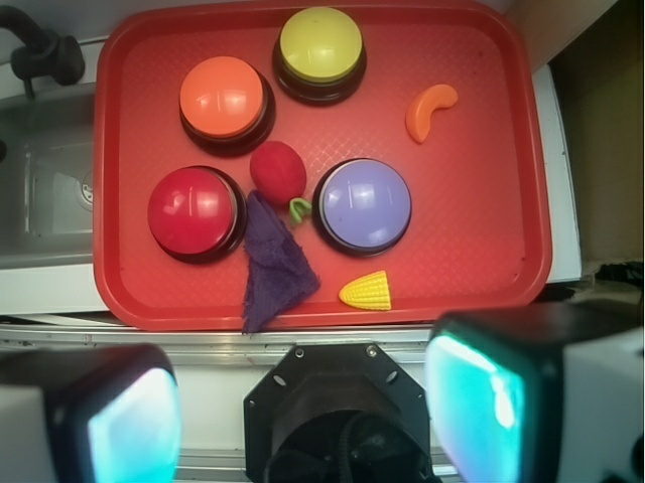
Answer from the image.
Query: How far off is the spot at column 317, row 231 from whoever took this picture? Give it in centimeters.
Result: roughly 29.9 centimeters
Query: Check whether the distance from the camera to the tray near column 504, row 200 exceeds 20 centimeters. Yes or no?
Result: yes
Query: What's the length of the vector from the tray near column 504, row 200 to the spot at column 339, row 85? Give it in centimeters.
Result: roughly 18.7 centimeters
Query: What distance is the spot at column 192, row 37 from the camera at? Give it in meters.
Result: roughly 0.312 meters
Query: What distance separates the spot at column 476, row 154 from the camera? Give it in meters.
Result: roughly 0.306 meters
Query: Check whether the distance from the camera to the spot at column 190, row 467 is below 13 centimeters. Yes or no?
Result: no
